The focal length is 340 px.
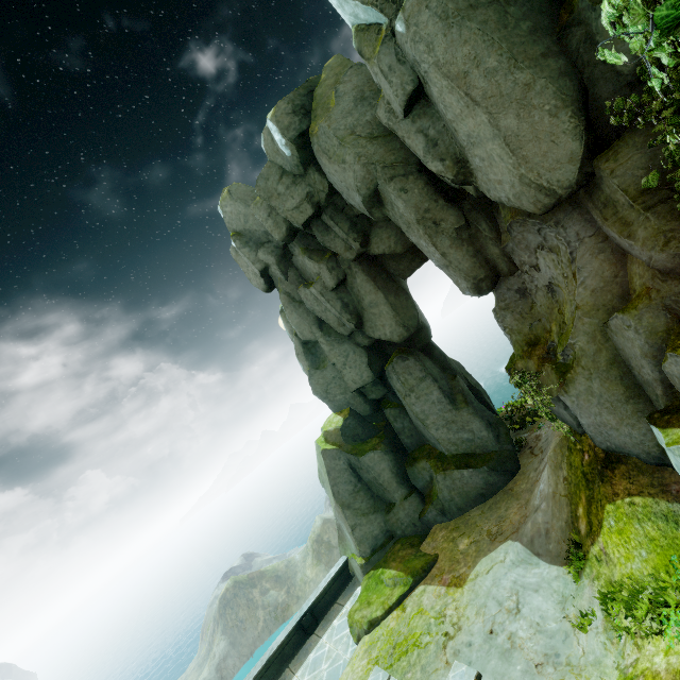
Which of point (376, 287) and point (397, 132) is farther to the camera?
point (376, 287)

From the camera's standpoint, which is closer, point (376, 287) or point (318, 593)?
point (376, 287)

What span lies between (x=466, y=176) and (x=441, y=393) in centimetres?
944

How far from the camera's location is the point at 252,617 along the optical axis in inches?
1679

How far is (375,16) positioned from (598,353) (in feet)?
28.6

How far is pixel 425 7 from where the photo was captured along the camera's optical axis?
244 inches

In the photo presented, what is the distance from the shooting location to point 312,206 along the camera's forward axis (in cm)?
1360

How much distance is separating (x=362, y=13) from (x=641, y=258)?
7.77 meters

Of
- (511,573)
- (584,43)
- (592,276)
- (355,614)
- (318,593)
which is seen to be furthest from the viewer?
(318,593)

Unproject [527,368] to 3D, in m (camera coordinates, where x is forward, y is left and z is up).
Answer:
(9.71, -5.36, -0.80)

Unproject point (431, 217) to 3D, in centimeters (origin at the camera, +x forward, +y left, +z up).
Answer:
(978, -264, 353)

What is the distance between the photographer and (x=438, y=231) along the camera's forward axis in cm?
1008

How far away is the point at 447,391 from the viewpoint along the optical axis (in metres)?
15.3

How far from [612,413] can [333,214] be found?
10.9 m

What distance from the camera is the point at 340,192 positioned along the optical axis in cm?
1216

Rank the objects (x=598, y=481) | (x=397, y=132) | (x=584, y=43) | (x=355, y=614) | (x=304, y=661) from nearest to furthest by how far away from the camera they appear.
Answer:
1. (x=584, y=43)
2. (x=598, y=481)
3. (x=397, y=132)
4. (x=355, y=614)
5. (x=304, y=661)

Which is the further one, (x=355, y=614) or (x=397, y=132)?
(x=355, y=614)

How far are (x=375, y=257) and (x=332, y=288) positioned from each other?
239 centimetres

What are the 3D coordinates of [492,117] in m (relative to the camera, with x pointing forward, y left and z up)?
(6.53, -2.93, 4.28)

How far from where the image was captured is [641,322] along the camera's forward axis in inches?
233

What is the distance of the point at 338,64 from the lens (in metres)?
11.5

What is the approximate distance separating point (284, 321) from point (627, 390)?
15159 millimetres

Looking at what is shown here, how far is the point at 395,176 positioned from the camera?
31.9 feet
